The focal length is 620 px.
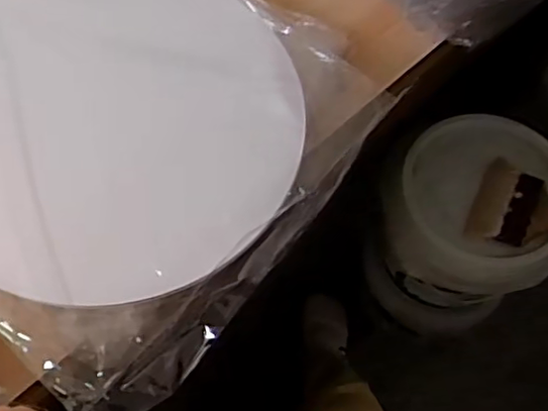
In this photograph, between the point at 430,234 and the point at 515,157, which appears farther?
the point at 515,157

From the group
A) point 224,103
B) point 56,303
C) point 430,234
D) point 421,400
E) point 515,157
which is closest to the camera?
point 56,303

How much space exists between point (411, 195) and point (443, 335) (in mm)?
377

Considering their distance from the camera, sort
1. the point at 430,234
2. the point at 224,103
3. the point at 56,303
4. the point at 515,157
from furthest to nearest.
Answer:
the point at 515,157 > the point at 430,234 > the point at 224,103 > the point at 56,303

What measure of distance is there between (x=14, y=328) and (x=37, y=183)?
11.1 centimetres

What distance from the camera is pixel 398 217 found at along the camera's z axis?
0.93m

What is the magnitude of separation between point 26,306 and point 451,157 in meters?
0.69

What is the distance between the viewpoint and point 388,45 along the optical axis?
565mm

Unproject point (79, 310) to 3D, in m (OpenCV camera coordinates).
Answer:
(-0.134, 0.072, 0.414)

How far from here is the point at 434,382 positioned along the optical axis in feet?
3.98

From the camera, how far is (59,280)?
1.386 ft

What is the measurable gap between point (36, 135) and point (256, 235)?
0.617 ft

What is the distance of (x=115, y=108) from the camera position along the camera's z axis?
1.621 feet

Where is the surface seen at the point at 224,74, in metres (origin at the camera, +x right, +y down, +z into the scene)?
(-0.040, -0.104, 0.509)

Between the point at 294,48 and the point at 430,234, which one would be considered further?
the point at 430,234

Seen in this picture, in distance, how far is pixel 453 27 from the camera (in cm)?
56.9

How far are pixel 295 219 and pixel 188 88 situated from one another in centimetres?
15.2

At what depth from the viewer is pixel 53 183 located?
45.6 centimetres

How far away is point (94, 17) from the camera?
20.87 inches

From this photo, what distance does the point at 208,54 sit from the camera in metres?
0.52

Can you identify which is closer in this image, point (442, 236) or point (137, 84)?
point (137, 84)

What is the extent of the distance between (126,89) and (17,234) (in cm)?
14.7

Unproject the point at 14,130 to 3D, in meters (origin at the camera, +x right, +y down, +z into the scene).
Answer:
(-0.199, -0.057, 0.472)
